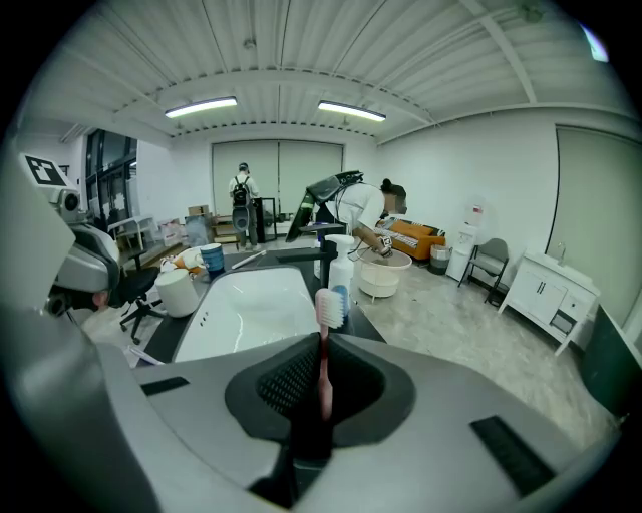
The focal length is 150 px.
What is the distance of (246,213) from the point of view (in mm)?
2595

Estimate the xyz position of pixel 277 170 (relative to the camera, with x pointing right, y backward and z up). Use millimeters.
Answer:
(-1241, -3553, 2355)

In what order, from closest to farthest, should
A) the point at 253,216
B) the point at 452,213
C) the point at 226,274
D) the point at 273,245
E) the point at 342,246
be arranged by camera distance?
the point at 342,246 → the point at 226,274 → the point at 452,213 → the point at 253,216 → the point at 273,245

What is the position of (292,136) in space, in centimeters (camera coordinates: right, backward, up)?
(-81.7, -318.2, 314.4)

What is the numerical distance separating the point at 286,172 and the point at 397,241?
128.21 inches

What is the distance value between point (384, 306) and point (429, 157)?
3.106m

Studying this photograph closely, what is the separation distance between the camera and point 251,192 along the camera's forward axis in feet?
8.890

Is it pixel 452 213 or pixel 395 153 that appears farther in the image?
pixel 395 153

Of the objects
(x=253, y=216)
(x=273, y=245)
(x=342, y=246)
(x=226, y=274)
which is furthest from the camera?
(x=273, y=245)

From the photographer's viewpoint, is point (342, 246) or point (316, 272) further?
point (316, 272)

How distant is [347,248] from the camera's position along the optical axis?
0.276m

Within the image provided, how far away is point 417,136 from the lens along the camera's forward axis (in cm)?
247.1

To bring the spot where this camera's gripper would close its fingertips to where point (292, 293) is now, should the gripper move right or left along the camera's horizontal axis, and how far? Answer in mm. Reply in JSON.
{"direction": "left", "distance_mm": 103}

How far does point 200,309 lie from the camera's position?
1.032 feet

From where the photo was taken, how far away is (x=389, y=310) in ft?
4.817

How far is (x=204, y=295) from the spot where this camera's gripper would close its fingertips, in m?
0.422

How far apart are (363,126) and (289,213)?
9.997ft

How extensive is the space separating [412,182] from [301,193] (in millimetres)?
2835

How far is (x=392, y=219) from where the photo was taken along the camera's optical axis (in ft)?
12.046

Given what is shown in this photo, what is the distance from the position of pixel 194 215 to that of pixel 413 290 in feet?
14.725

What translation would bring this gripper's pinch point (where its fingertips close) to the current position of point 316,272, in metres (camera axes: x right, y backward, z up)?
(-0.019, -0.383, 0.014)

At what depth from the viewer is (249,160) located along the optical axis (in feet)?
10.680

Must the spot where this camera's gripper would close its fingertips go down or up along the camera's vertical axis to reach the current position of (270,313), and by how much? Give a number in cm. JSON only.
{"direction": "down", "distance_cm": 13.3}

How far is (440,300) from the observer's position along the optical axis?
1.583m

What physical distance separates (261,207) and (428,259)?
3.612 meters

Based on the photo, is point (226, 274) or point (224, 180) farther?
point (224, 180)

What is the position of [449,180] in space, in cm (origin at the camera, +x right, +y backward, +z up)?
(228.6, -211.0, 145.2)
